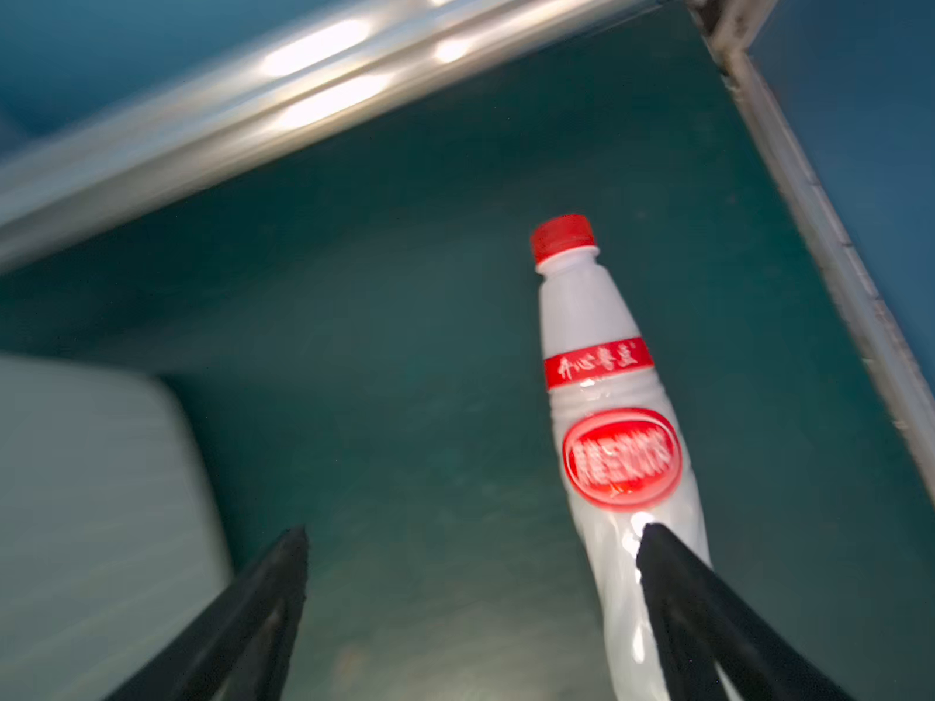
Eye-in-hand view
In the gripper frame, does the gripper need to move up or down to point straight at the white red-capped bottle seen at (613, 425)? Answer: down
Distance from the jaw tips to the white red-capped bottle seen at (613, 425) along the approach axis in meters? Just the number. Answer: 0.067
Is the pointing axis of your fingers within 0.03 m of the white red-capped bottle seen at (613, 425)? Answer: no
